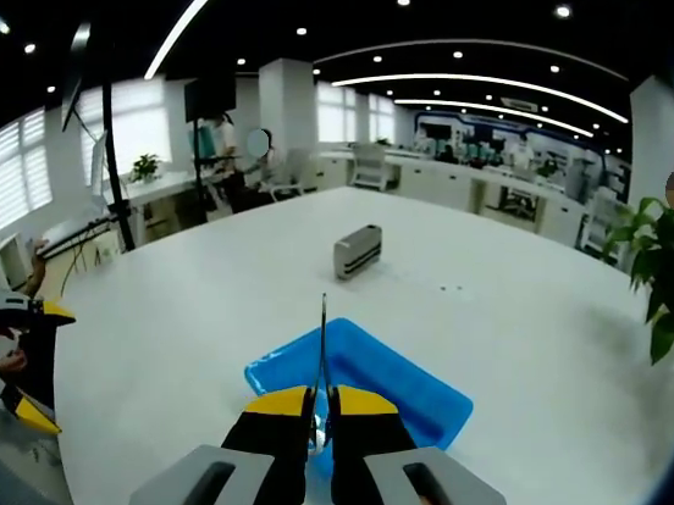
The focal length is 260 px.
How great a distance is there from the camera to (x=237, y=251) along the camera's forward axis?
0.542 metres

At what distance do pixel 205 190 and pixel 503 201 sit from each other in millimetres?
4595

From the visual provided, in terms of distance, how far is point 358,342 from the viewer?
0.252m

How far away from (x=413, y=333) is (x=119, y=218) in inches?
35.55

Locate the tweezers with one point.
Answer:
(322, 347)

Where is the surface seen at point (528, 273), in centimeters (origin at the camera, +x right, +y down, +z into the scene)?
(42.3, 4.1, 45.5)

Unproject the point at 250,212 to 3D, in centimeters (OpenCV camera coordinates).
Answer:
(-28.4, -13.4, 81.9)

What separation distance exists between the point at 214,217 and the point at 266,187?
0.549 m

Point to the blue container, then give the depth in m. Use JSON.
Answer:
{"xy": [408, 395], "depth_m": 0.211}

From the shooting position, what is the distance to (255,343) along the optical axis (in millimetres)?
297

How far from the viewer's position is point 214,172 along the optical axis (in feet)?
6.642

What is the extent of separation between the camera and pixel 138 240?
1478mm

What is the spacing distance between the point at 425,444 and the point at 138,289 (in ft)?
1.715

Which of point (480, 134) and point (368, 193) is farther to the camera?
point (480, 134)

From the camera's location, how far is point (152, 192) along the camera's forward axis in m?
1.629

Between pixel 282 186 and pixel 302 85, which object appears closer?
pixel 282 186

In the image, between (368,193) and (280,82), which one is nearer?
(368,193)

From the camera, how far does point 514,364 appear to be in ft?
0.824

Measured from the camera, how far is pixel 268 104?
3673 millimetres
